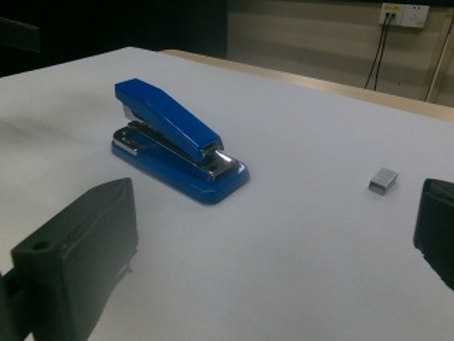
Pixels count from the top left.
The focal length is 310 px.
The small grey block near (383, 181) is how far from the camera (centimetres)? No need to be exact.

It's roughly 23 cm from the lens.

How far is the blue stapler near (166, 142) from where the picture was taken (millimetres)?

251 mm, roughly.

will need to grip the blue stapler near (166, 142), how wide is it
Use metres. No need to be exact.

Close to 0.06 m.

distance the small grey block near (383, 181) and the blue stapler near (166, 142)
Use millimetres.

Estimated: 172 mm.

